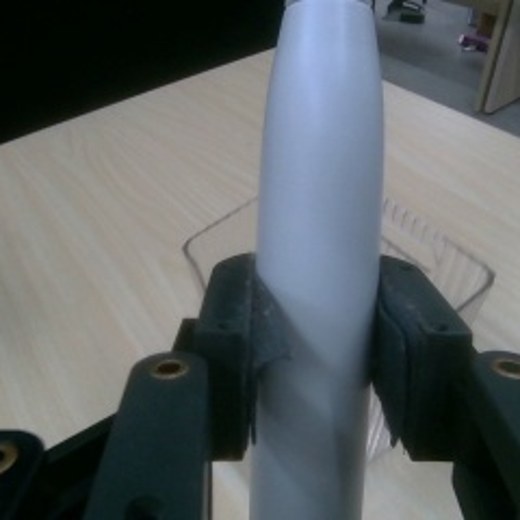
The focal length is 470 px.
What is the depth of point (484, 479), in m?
0.066
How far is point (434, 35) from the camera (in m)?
2.109
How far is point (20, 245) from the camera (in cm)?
39.4
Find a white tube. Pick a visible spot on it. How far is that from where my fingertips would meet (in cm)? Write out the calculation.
Where the fingertips would meet: pixel (305, 287), depth ≈ 11.2 cm
White tube: pixel (321, 180), depth ≈ 8.2 cm
Ahead = object depth - fingertip depth = 8.2 - 11.2 = -3.0 cm
Right of the fingertips ≈ 0.1 cm
Down from the fingertips ≈ -2.0 cm
Straight-line distance = √(ahead² + right² + down²) = √((-3.0)² + 0.1² + (-2.0)²) = 3.6 cm
